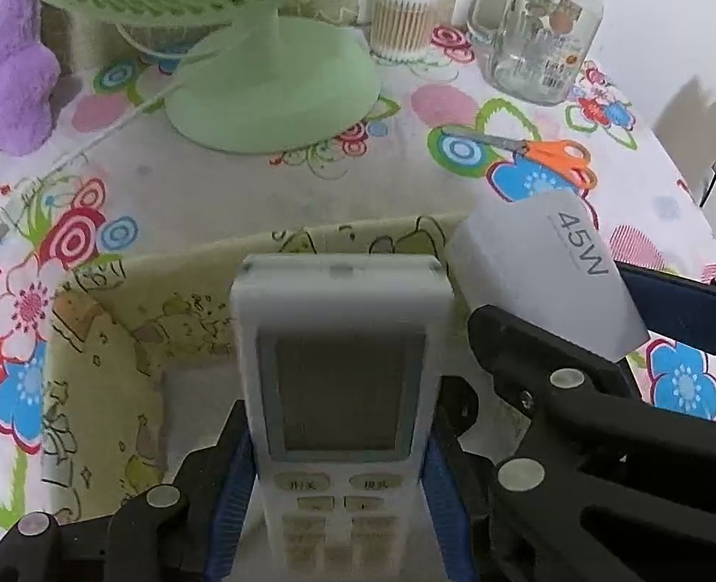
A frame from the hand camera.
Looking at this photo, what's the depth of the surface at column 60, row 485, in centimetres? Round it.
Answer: The camera is 10 cm from the surface at column 60, row 485.
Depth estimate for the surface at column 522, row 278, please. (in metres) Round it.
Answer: Looks like 0.12 m.
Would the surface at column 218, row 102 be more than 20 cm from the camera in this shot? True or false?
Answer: True.
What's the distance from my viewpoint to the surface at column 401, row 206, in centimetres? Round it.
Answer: Looks like 28 cm.
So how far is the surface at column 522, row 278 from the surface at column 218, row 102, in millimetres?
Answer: Just about 265 mm.
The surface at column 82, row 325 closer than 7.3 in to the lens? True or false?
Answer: True.
